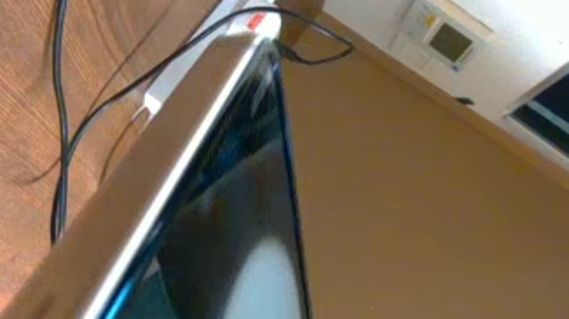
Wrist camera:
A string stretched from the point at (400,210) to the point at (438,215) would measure 6.9 cm.
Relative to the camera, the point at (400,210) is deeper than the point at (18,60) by 62.1 cm.
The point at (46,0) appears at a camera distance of 33.7 cm.
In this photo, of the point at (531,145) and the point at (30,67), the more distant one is the point at (531,145).
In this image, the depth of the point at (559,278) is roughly 94.7 cm.
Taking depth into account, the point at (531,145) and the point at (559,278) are 24.4 cm apart.
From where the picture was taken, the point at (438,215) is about 96.9 cm away.
